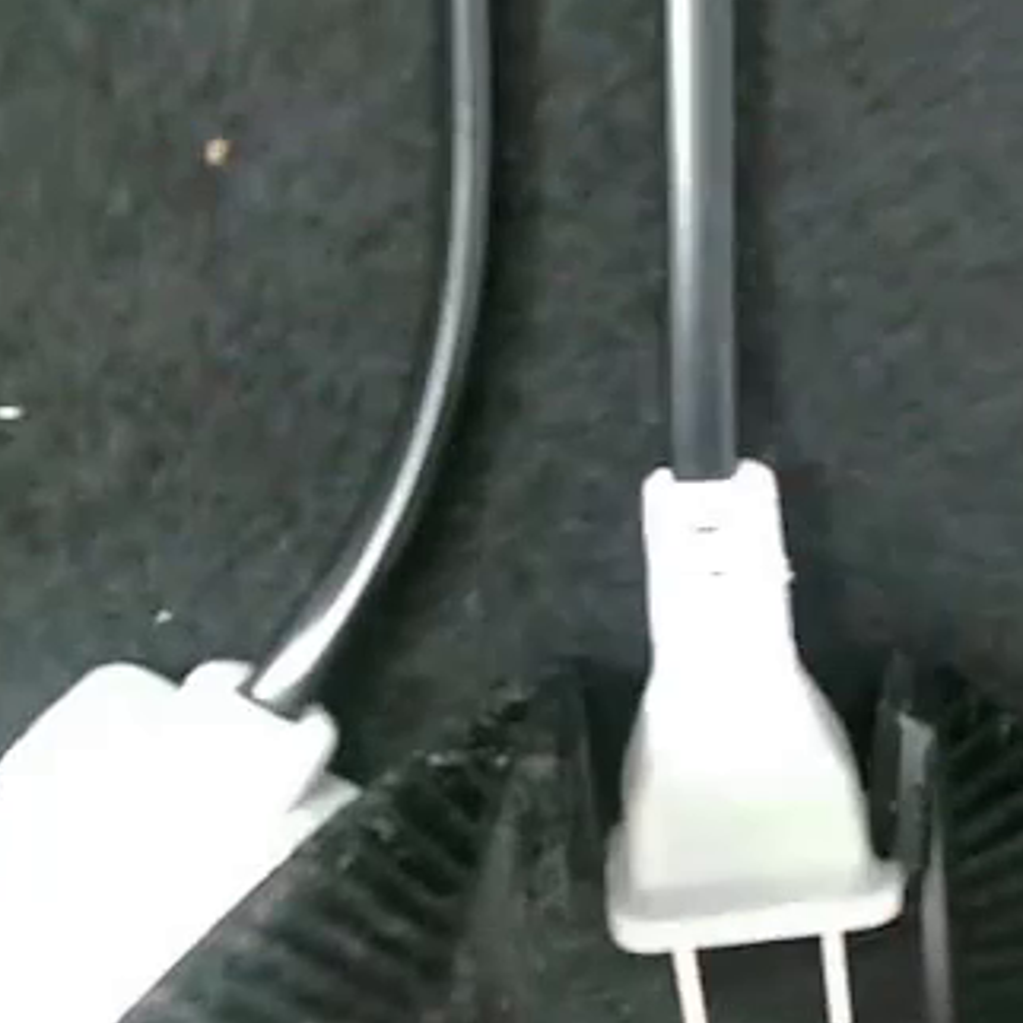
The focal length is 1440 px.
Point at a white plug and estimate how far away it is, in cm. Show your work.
Pixel: (741, 846)
Endpoints: (707, 481), (760, 942)
Apparent span = √((760 - 707)² + (942 - 481)²) = 464 px
True span ≈ 3.7 cm
Distance from the camera = focal length · true span / apparent span = 1440 · 3.7 / 464 = 11.5 cm
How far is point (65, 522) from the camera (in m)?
0.112
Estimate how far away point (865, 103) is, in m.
0.100
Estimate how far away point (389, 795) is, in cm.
10.6
